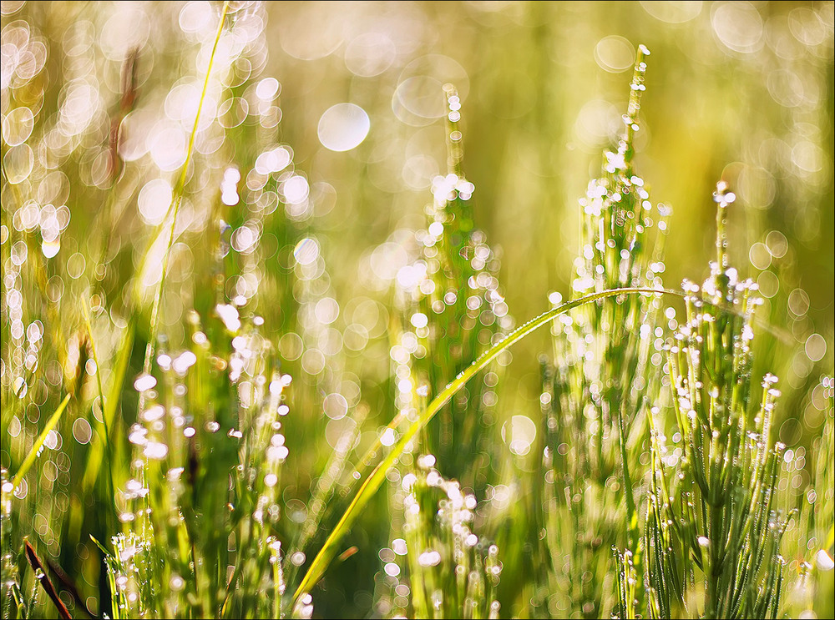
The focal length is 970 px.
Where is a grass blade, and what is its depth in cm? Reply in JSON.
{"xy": [423, 421], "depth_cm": 35.6}
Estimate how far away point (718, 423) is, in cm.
34.1
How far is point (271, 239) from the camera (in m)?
0.534
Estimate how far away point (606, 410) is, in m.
0.392
